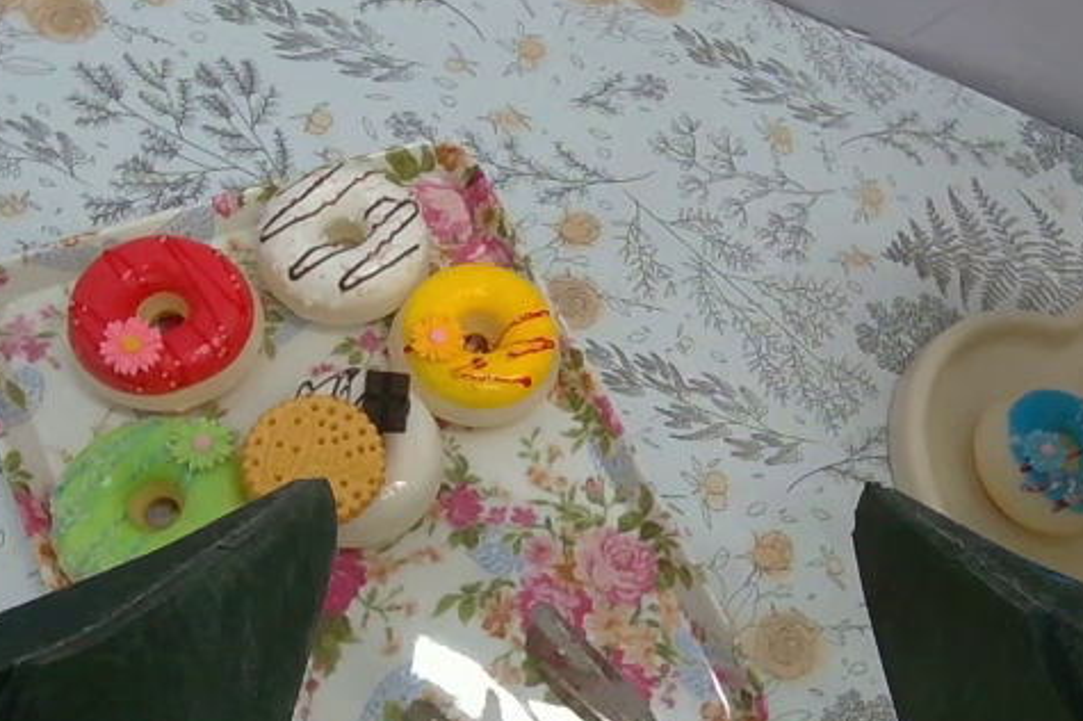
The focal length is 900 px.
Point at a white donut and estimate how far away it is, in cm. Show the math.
Pixel: (340, 236)
Edges: (262, 278), (420, 217)
Span in pixels = √((420 − 262)² + (278 − 217)²) = 169 px
Real span ≈ 6.6 cm
Depth = focal length × real span / span in pixels = 900 × 6.6 / 169 = 35.1 cm
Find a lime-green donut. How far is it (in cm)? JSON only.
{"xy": [149, 468], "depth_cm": 30.4}
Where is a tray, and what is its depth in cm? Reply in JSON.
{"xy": [543, 516], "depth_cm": 36.4}
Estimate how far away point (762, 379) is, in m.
0.418
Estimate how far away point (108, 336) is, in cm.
31.3
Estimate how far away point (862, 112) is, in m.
0.500
